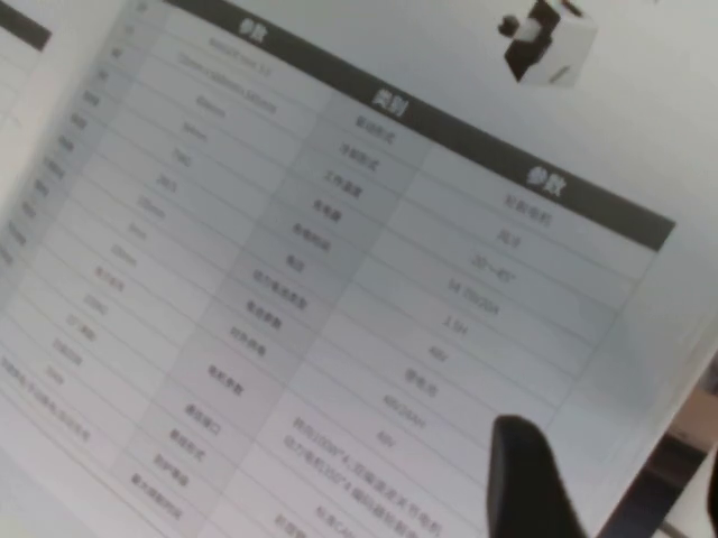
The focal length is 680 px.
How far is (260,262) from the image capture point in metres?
0.194

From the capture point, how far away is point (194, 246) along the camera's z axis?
203 millimetres

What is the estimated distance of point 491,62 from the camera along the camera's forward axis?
18.1 cm

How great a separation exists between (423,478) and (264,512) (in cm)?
4.5

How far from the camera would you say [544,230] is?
0.549 feet

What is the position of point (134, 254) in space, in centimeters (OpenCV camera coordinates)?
(-6.8, -0.9, 21.0)

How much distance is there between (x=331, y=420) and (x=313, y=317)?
0.092ft

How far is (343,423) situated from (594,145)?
0.310ft

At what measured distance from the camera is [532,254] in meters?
0.167

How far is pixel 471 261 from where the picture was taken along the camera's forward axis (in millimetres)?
172

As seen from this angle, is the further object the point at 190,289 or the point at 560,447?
the point at 190,289

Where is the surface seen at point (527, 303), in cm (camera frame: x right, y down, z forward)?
(4.2, 0.5, 16.6)

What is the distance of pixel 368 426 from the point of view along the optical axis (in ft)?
0.571

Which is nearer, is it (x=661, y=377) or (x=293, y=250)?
(x=661, y=377)

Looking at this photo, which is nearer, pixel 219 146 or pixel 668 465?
pixel 668 465

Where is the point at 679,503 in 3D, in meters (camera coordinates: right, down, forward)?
(0.071, 0.049, 0.152)

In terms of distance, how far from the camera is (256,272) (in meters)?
0.193

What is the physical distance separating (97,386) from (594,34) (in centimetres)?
17.1

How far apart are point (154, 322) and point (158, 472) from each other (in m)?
0.043

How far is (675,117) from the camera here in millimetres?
166

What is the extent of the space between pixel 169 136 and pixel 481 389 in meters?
0.123
